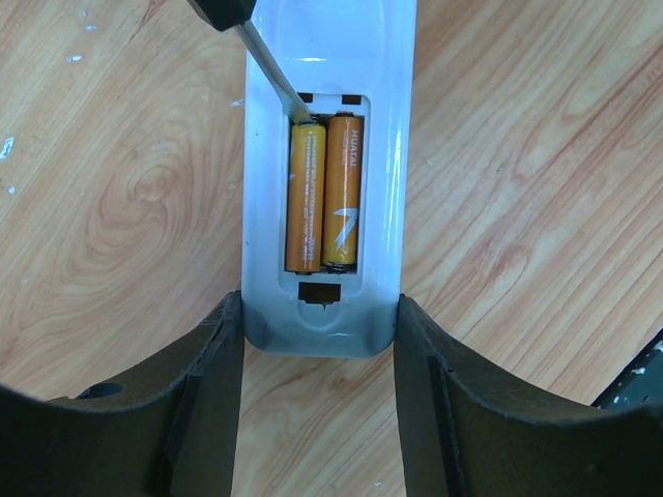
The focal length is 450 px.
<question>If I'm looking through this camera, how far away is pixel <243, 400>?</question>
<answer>0.157 m</answer>
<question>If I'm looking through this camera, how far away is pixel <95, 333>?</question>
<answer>0.154 m</answer>
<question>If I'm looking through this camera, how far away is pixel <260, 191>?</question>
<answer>0.129 m</answer>
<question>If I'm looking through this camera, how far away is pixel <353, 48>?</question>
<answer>0.123 m</answer>
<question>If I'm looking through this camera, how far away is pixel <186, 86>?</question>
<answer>0.144 m</answer>
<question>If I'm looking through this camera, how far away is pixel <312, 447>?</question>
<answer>0.159 m</answer>
